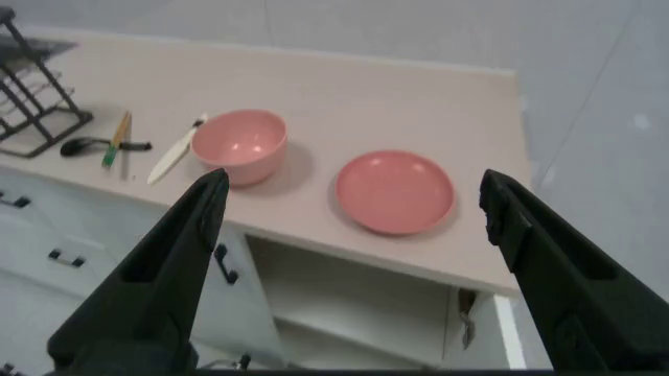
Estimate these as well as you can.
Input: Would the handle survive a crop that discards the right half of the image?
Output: Yes.
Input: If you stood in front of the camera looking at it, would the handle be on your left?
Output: No.
